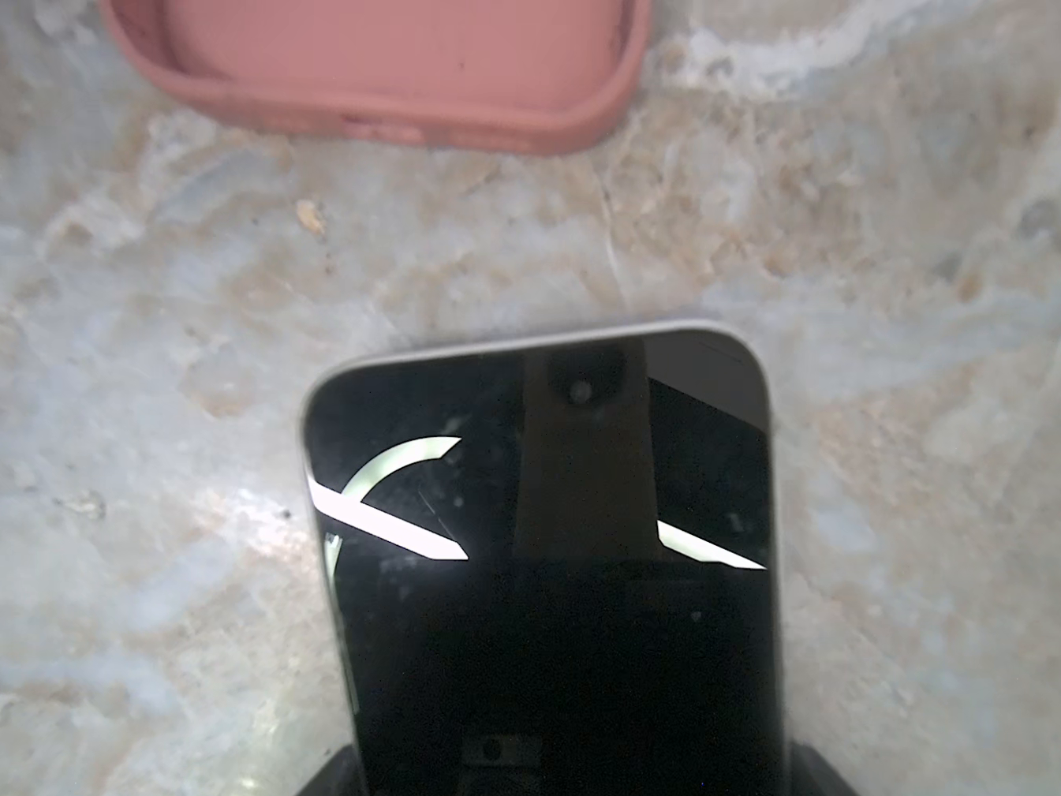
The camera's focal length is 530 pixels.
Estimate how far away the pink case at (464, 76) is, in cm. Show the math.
Actual span ≈ 7.2 cm
Opposite edges: (145, 76), (638, 76)
Apparent span = 638 - 145 = 493 px
Distance from the camera = focal length * actual span / apparent span = 530 * 7.2 / 493 = 7.7 cm
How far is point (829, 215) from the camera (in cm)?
8.3
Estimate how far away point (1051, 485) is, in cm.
8.8
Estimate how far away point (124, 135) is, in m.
0.08
